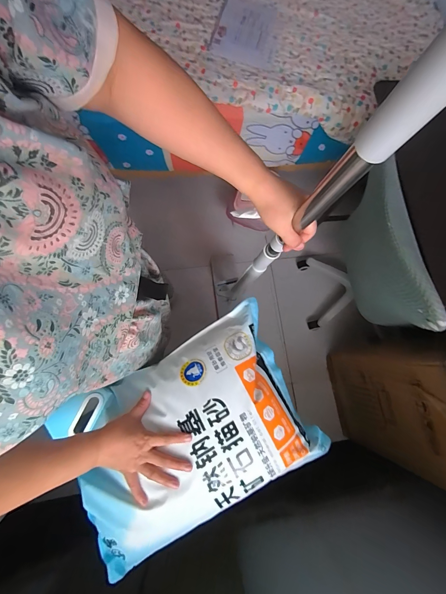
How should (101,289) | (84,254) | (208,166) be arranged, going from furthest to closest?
(208,166) → (101,289) → (84,254)

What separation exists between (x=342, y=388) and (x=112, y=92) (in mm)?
1253

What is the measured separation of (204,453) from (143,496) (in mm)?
122

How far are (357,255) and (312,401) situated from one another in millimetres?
758

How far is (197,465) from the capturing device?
1.601 ft

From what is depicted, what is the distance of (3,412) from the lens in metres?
0.238

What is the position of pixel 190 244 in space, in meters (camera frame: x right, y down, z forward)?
(-0.186, -0.307, 1.617)

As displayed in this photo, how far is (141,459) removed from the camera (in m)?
0.483

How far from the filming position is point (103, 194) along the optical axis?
0.876ft

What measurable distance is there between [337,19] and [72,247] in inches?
55.60

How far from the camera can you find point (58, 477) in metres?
0.410

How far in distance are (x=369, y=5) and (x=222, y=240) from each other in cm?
115.6

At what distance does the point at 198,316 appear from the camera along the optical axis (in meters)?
1.224

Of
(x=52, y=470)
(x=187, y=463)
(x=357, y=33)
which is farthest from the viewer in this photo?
(x=357, y=33)

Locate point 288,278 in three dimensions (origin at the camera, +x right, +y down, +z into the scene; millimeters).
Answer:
(339, -97, 1414)

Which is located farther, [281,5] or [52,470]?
[281,5]

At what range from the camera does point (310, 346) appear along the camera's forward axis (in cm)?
137.9

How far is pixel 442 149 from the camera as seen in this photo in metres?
1.076

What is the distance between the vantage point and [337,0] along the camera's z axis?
3.404 feet

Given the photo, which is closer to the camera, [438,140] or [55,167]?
[55,167]

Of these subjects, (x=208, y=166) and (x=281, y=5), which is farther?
(x=281, y=5)

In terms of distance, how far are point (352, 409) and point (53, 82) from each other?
127.4 cm

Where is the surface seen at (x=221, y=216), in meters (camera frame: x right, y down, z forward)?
(-0.005, -0.450, 1.543)
